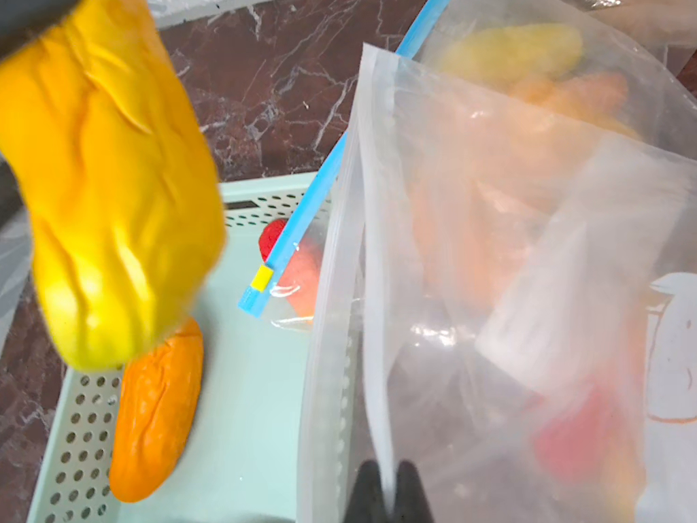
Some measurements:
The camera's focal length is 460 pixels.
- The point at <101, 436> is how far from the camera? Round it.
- 0.46 meters
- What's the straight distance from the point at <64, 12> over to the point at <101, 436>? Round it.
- 0.44 meters
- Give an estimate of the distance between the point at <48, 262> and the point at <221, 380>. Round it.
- 0.37 meters
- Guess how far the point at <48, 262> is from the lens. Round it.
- 0.11 meters
